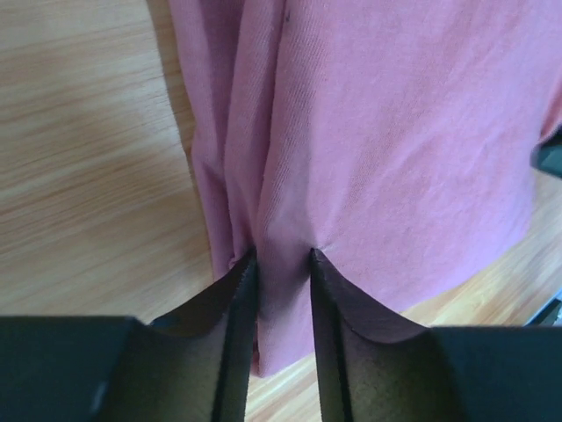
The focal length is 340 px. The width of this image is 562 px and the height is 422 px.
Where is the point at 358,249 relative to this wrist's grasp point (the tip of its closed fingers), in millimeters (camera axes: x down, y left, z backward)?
(-2, -38, -26)

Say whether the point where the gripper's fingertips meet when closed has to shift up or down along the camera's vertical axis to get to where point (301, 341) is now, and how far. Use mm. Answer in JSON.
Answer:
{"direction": "down", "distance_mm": 42}

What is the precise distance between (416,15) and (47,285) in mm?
176

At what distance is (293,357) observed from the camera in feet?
0.551

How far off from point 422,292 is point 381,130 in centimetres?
12.8

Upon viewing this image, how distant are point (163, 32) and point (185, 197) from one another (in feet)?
0.180

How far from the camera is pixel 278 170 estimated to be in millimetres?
122

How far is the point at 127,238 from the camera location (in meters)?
0.122

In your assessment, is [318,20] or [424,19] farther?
[424,19]

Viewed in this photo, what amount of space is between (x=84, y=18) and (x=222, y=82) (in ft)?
0.135

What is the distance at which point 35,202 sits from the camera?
0.333ft

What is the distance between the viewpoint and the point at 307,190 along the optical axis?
13.5 cm

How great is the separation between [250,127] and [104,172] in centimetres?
5.0

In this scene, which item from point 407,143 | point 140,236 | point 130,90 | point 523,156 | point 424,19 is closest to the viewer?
point 130,90

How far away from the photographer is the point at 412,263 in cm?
21.1

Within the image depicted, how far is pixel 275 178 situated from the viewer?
122 millimetres

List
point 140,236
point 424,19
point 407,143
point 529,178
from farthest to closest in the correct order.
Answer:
point 529,178 > point 407,143 > point 424,19 > point 140,236

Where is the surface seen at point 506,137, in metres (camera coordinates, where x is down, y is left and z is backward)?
(-0.051, -0.146, -0.226)

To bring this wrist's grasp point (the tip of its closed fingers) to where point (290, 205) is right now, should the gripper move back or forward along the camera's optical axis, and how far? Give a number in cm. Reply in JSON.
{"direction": "back", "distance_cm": 1.9}

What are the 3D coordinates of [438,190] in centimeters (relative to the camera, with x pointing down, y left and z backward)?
(-1.4, -8.9, -20.0)

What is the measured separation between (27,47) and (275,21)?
6.9 cm

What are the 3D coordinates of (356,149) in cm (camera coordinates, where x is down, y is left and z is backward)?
(-2.8, -3.0, -14.9)

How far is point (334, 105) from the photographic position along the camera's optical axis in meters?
0.131

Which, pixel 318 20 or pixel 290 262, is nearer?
pixel 318 20

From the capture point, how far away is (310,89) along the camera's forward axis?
11.9cm

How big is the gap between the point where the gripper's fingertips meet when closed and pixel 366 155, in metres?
0.060

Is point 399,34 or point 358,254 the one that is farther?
point 358,254
